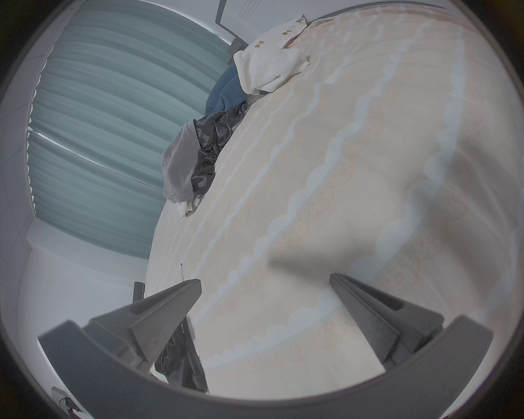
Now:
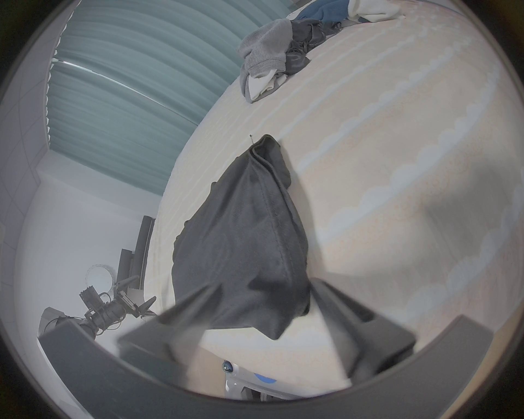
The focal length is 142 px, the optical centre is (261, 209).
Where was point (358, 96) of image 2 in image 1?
[218, 271]
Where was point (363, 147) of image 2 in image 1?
[214, 326]
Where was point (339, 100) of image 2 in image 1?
[211, 268]
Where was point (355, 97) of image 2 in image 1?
[217, 271]
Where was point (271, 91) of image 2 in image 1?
[192, 211]
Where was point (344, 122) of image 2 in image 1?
[210, 297]
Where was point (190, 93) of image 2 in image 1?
[156, 165]
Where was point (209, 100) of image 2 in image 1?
hidden
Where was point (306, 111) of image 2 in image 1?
[199, 265]
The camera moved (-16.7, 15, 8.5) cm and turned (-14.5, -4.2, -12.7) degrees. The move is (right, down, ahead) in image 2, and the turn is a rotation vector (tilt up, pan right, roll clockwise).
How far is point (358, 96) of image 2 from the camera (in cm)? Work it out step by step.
Same point in image 1: (218, 271)
Lens distortion: too large to triangulate
Depth ≈ 11.4 cm
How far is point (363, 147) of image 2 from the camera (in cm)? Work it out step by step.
Same point in image 1: (214, 326)
Lens distortion: too large to triangulate
Depth ≈ 10.1 cm
